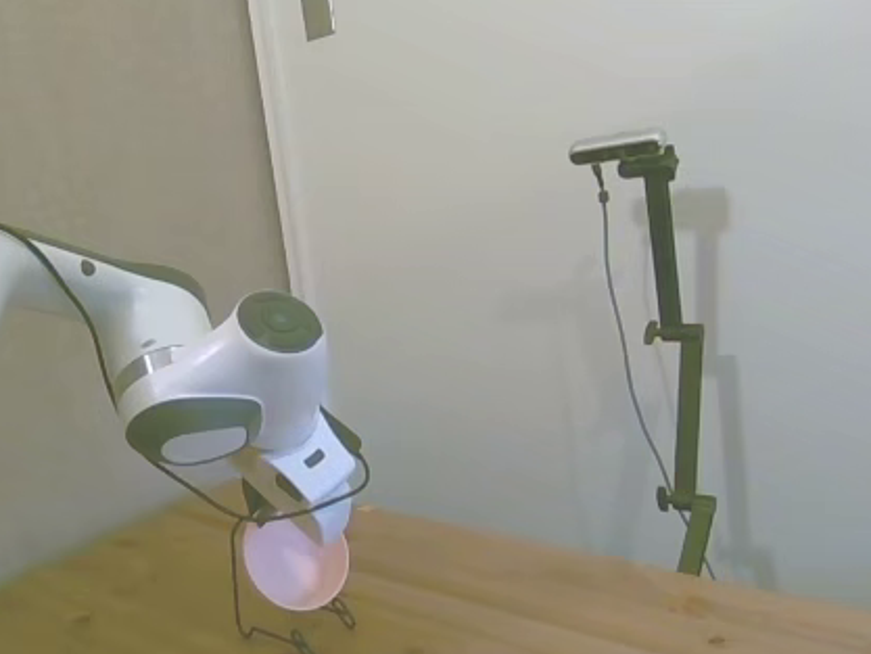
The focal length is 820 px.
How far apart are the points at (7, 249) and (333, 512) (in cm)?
36.7
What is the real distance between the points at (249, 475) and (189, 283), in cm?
21.8
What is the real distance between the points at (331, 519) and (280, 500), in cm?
6.4
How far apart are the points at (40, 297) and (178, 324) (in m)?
0.11
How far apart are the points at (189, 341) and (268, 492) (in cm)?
21.6
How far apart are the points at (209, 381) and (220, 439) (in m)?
0.05
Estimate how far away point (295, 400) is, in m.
0.67
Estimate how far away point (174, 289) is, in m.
0.70
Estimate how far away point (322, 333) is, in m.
0.67
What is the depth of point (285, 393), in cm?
66.3
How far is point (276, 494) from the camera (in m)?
0.81
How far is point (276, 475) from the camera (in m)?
0.74
